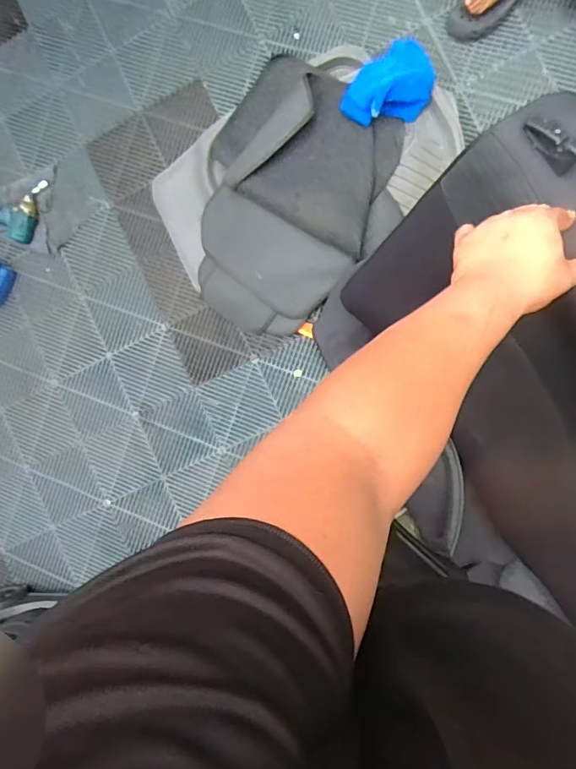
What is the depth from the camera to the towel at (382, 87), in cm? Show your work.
Opposite edges: (345, 90), (433, 90)
True size parallel to the image plane ≈ 21.6 cm
Size in the image = 433 - 345 = 88 px
Focal length ≈ 480 px
Distance = focal length * true size / size in the image = 480 * 21.6 / 88 = 117.8 cm
